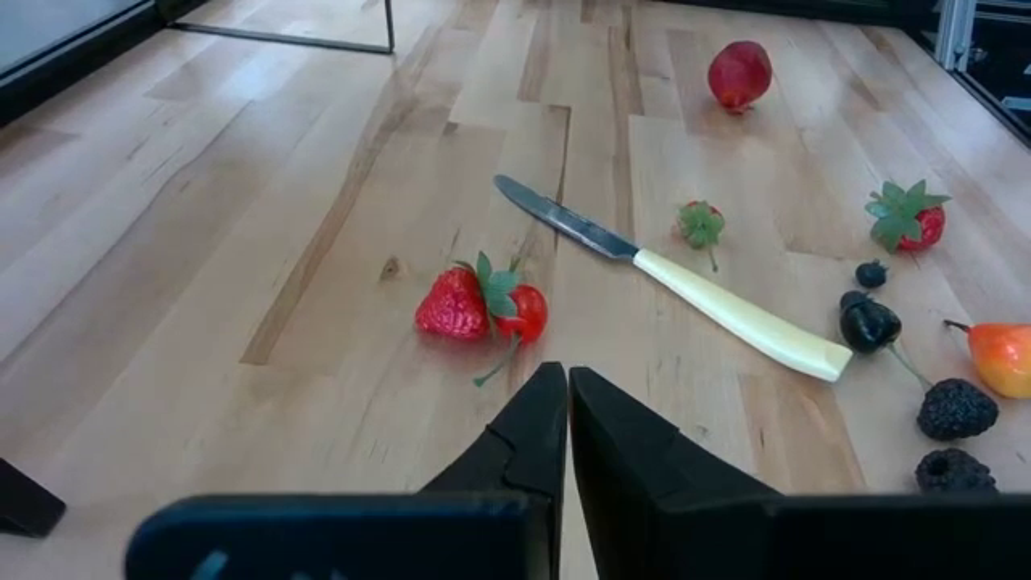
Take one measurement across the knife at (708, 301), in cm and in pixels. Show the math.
Actual span ≈ 18.1 cm
Edge pixels: (522, 208), (841, 369)
Span in the image = √((841 - 522)² + (369 - 208)²) = 357 px
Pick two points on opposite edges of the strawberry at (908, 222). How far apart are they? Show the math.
Actual span ≈ 3.4 cm
Edge pixels: (907, 191), (909, 251)
Span in the image = √((909 - 907)² + (251 - 191)²) = 60 px
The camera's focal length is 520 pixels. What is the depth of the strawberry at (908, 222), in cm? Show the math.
Depth = focal length × actual span / span in the image = 520 × 3.4 / 60 = 29.5 cm
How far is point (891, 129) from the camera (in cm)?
41.4
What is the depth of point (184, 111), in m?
0.357
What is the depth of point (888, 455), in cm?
21.3
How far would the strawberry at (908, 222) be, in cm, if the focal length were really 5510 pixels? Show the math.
Depth = focal length × actual span / span in the image = 5510 × 3.4 / 60 = 312.2 cm
